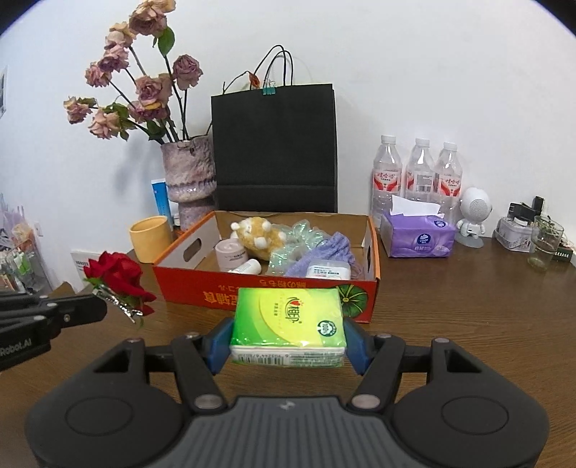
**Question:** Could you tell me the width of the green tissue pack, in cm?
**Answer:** 5.6 cm

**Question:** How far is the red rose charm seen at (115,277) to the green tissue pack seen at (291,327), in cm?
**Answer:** 12.0 cm

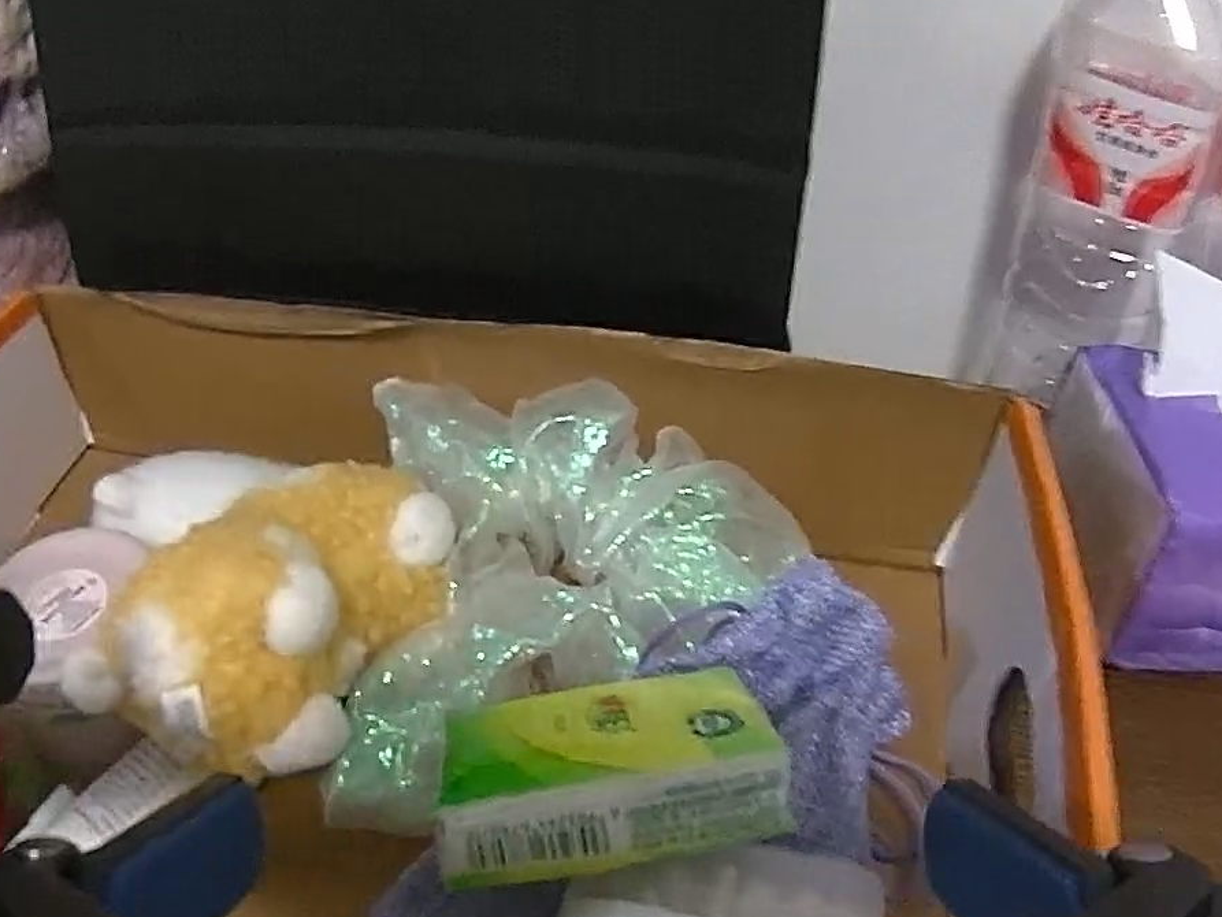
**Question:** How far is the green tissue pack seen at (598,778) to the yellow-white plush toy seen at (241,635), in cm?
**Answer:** 8.0 cm

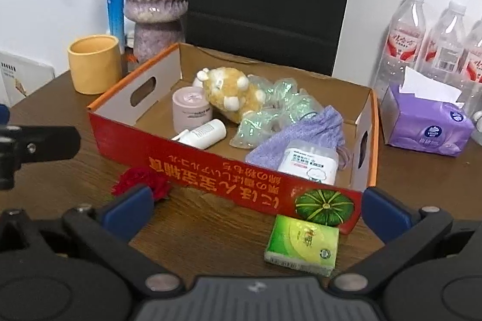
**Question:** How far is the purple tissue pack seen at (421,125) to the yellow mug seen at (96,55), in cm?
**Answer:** 51.9 cm

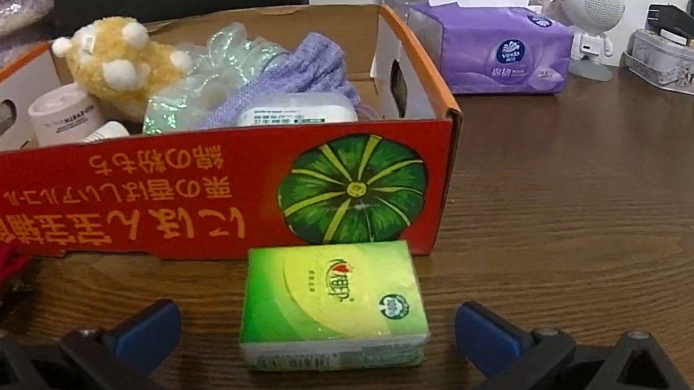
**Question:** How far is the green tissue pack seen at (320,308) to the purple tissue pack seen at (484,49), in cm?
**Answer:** 27.3 cm

